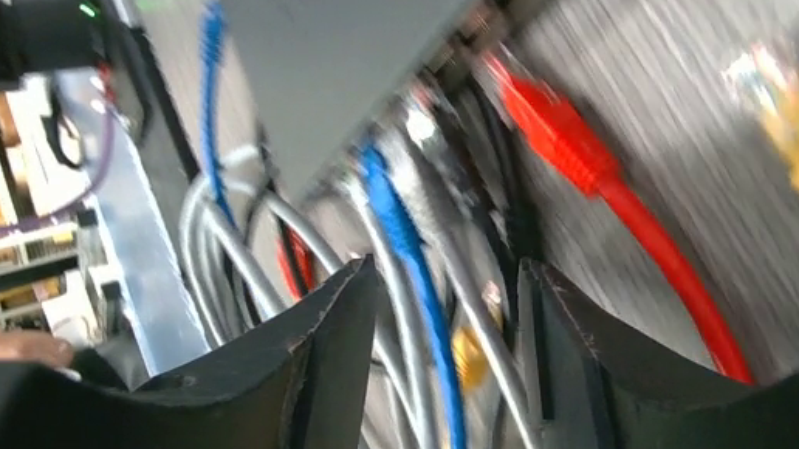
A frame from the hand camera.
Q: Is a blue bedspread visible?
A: no
Q: Do you have the plugs in sight?
A: yes
